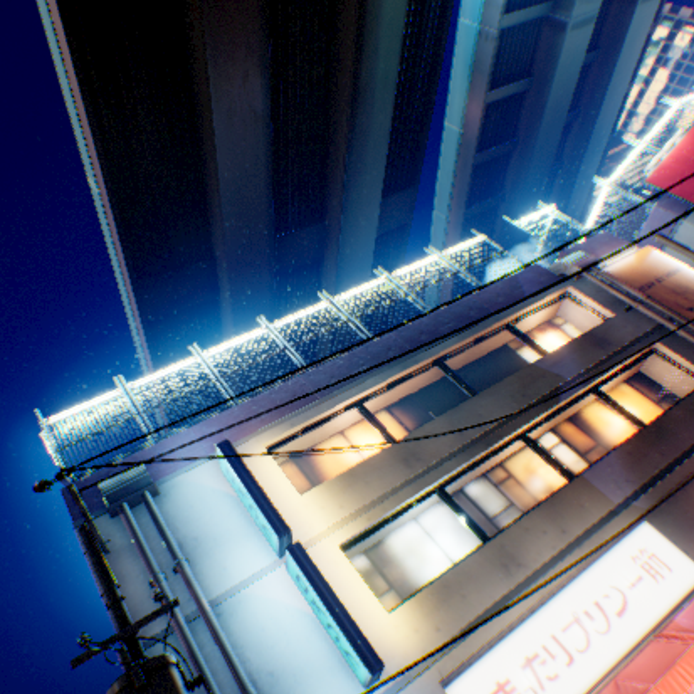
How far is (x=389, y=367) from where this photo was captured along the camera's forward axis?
14.7 meters

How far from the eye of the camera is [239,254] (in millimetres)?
25514

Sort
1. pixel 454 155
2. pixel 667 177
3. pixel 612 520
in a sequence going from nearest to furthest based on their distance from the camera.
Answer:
pixel 612 520 < pixel 667 177 < pixel 454 155

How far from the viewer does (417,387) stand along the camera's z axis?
15.7 m

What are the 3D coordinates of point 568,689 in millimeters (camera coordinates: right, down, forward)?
(3885, 6096, 9610)

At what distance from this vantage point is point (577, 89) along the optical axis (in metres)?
35.2

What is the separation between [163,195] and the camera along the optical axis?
23180mm

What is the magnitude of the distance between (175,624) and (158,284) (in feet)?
62.4

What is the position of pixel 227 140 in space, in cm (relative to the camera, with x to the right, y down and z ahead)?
(-487, -822, 2167)

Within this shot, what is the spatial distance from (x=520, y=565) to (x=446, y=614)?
192cm

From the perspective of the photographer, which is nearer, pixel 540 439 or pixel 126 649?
pixel 126 649

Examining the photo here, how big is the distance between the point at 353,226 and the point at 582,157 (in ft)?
58.6

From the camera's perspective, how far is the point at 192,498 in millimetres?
11297

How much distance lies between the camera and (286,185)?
2694cm

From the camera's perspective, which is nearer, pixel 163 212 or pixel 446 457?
pixel 446 457

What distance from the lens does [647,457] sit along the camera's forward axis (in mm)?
13219

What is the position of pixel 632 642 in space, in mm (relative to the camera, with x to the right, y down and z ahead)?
(5296, 5570, 10326)

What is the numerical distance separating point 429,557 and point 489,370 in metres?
6.39

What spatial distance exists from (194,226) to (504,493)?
18.5 m

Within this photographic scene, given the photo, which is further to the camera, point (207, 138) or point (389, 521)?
point (207, 138)

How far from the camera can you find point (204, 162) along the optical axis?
22979 millimetres

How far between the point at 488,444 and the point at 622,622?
433 cm

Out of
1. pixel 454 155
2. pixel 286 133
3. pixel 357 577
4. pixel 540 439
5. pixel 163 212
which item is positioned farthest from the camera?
pixel 454 155
